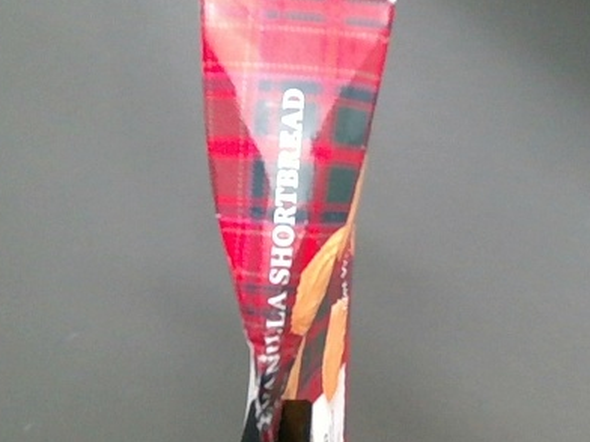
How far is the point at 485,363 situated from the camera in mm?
591

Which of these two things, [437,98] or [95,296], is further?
[95,296]

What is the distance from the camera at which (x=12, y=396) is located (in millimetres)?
617

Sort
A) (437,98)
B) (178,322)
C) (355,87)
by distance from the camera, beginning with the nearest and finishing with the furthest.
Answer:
(355,87) → (437,98) → (178,322)

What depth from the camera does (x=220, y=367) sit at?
1.975ft

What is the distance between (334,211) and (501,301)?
0.505 meters

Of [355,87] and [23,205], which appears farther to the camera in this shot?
[23,205]

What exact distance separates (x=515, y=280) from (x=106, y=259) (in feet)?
1.357

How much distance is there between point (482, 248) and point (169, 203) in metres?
0.315

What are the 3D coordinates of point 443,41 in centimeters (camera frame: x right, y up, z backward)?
(14.2, 17.1, -55.6)

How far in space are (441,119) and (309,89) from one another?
0.469m

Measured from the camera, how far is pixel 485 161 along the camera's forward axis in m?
0.567

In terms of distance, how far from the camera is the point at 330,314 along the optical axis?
0.140m

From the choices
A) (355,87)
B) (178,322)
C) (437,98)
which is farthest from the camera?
(178,322)

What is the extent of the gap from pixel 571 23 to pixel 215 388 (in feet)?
1.655

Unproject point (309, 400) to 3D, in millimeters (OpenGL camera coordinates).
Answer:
(4, -46, -147)

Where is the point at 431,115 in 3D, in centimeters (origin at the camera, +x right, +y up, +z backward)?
(13.2, 10.3, -56.4)

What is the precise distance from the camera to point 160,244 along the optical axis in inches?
23.23

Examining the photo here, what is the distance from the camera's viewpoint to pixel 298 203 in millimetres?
125

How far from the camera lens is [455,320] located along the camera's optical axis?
0.587 metres

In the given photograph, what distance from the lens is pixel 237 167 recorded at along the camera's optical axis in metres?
0.127

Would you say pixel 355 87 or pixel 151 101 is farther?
pixel 151 101

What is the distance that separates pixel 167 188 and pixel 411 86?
25.8cm
